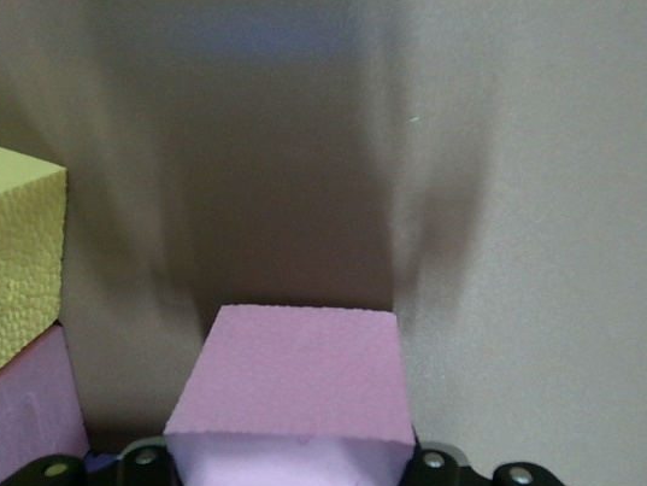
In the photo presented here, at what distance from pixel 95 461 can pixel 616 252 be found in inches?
8.56

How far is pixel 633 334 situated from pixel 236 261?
0.461 ft

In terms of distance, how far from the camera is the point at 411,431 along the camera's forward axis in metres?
0.11

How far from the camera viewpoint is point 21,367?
0.15 metres

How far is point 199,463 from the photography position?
10.9 cm

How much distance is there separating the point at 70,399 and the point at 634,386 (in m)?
0.22

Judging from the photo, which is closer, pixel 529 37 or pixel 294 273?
pixel 529 37

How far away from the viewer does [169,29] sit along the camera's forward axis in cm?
13.5

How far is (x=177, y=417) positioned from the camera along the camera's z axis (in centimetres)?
11.1

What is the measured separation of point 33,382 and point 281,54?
0.14m

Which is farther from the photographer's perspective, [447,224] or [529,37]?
[447,224]

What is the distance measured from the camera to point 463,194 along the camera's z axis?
146 millimetres

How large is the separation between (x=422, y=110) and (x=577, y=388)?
11.8cm

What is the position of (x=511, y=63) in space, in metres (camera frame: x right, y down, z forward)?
(0.053, -0.051, 0.131)

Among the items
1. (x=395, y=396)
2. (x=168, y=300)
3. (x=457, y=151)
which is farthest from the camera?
(x=168, y=300)

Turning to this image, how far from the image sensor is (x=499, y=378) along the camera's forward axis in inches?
6.71

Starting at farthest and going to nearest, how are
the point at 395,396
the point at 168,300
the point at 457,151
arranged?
the point at 168,300, the point at 457,151, the point at 395,396

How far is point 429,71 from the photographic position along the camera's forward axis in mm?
134

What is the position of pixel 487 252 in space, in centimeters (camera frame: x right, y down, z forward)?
(5.4, 0.3, 15.3)

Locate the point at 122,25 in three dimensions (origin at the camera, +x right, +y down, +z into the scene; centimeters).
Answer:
(-5.8, -6.2, 13.6)

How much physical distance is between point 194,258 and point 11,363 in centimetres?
6.7

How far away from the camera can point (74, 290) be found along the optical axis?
17.0cm

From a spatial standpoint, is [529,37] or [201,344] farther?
[201,344]
